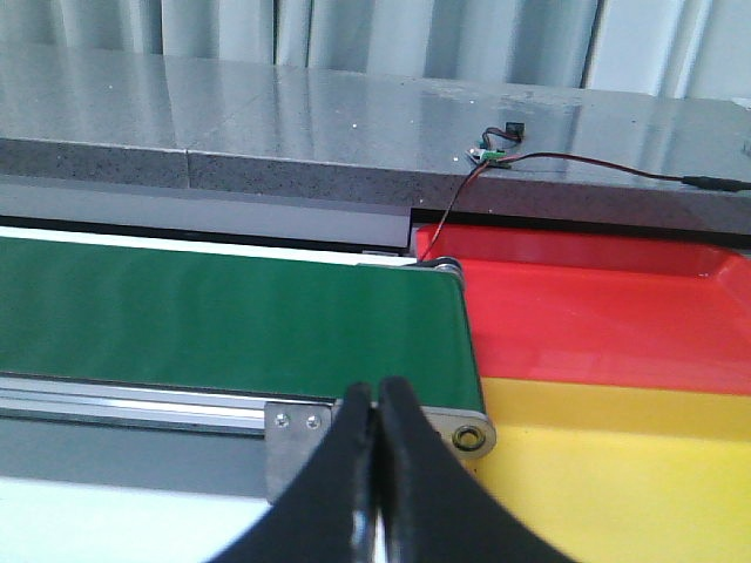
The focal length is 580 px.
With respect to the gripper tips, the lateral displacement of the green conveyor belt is 16.9cm left.
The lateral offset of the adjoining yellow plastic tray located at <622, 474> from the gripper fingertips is 14.4cm right.
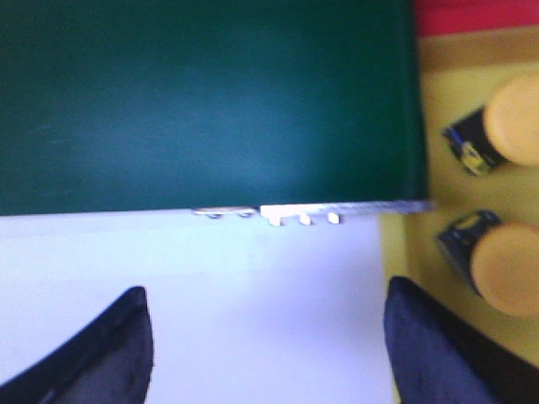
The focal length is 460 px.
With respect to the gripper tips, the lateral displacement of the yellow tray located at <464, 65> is 11.2cm right.
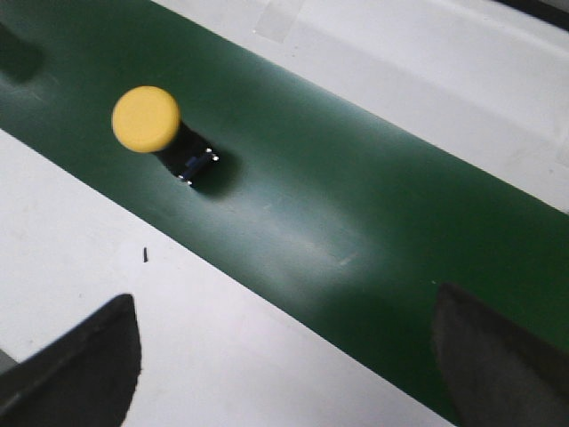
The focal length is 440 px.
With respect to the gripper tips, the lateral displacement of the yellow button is 6.8cm left.
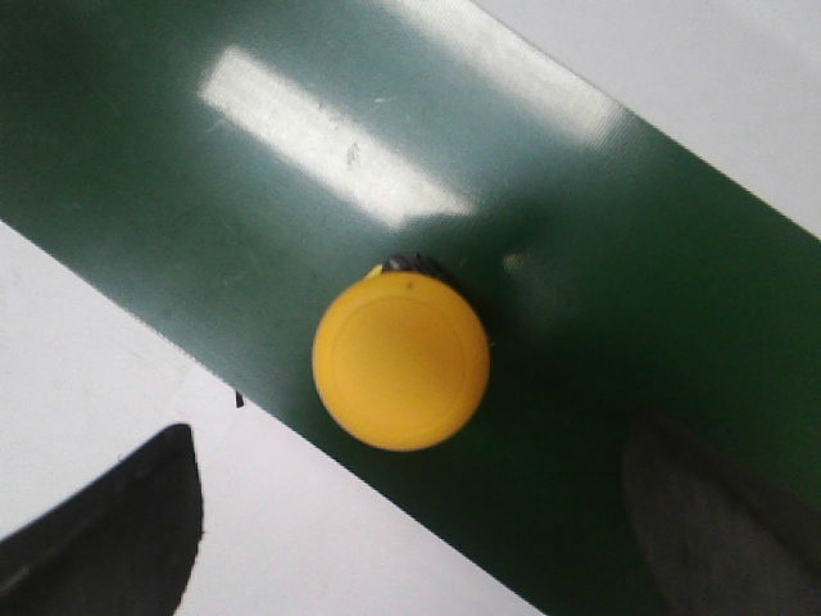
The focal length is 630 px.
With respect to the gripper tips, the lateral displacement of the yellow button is 0.4cm left.
